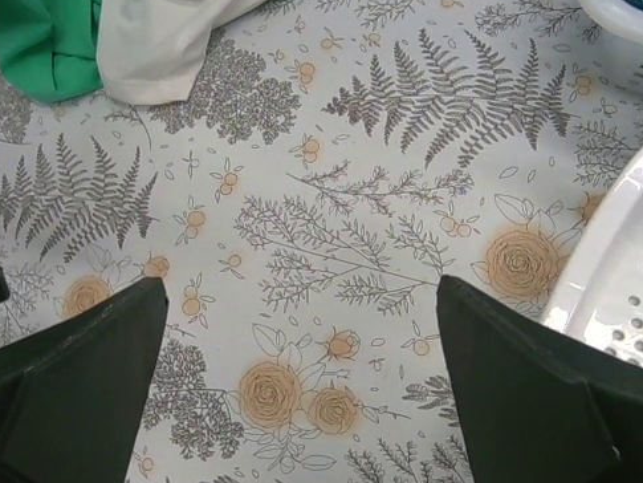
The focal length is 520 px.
Estimate the distance from the camera to point (158,320).
(A) 55cm (B) 28cm (C) 14cm (D) 7cm
(C)

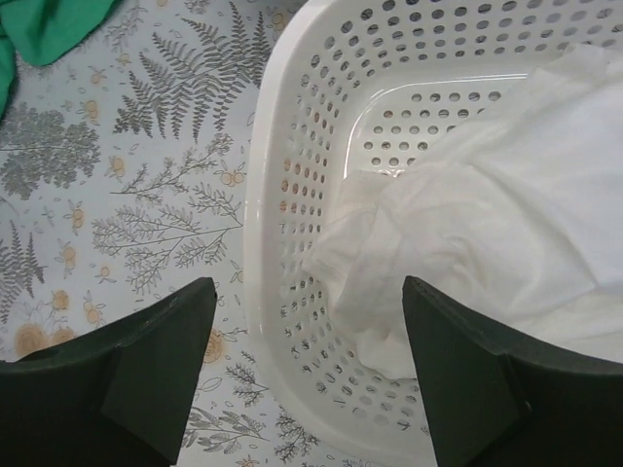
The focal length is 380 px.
Estimate the distance from the camera to point (550,89).
(A) 23cm (B) 13cm (C) 41cm
(A)

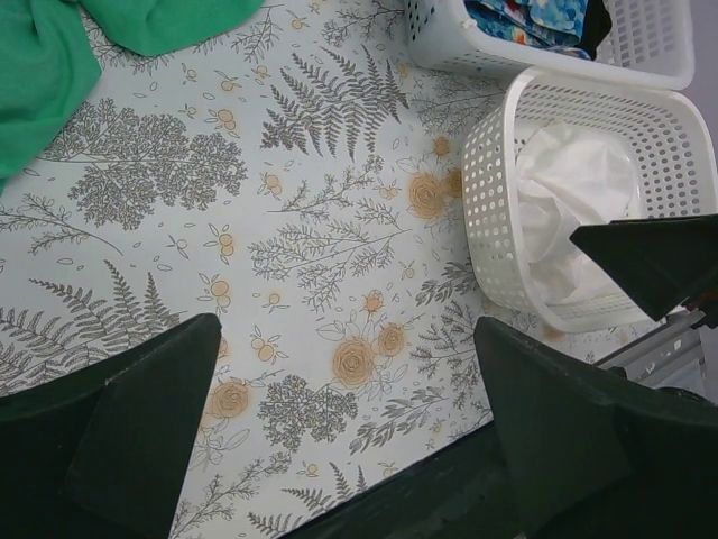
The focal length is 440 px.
Estimate the distance from the camera to point (218,257).
(A) 33cm (B) 18cm
(A)

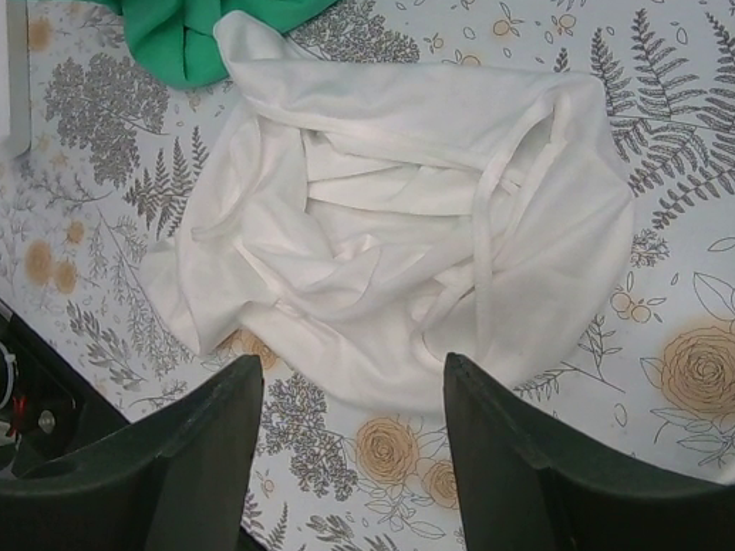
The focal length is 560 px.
Estimate the distance from the camera to point (515,31).
(A) 30cm (B) 64cm
(A)

